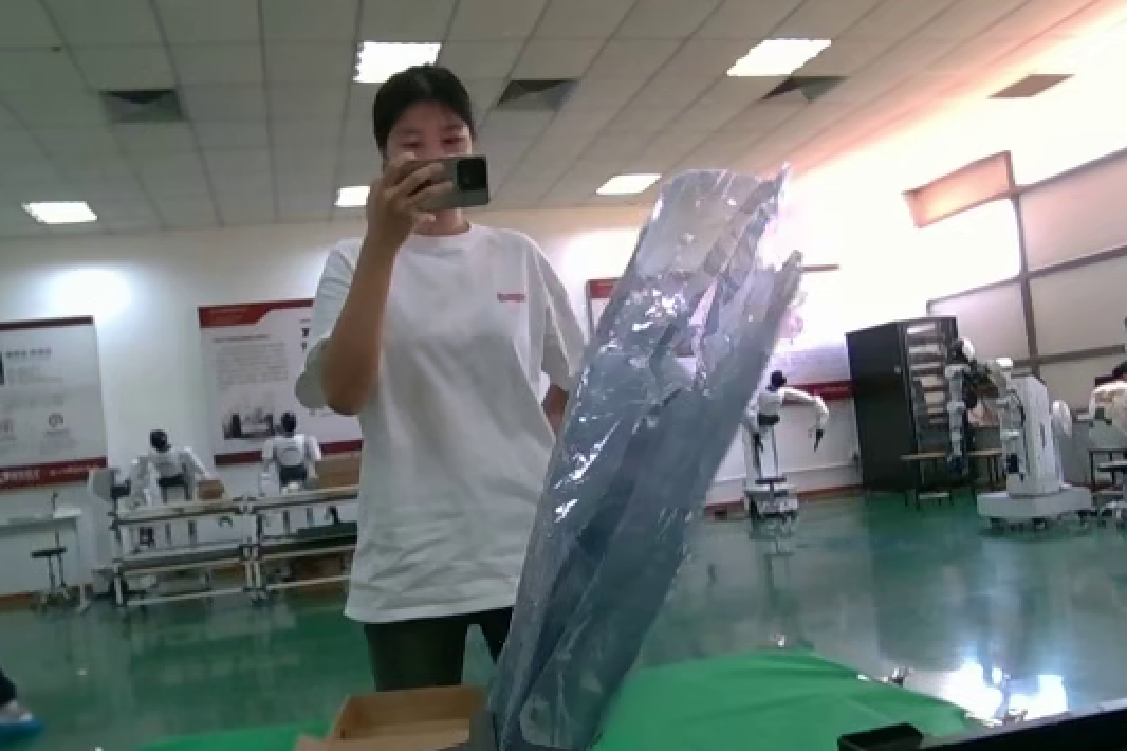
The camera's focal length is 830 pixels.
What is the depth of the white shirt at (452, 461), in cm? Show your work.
Physical span ≈ 68.4 cm
Edge pixels: (416, 616), (506, 231)
Span in pixels = √((506 − 416)² + (616 − 231)²) = 395 px
Depth = focal length × physical span ÷ span in pixels = 830 × 68.4 ÷ 395 = 143.7 cm
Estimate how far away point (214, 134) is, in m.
6.412
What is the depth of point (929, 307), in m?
9.282
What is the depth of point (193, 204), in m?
7.872
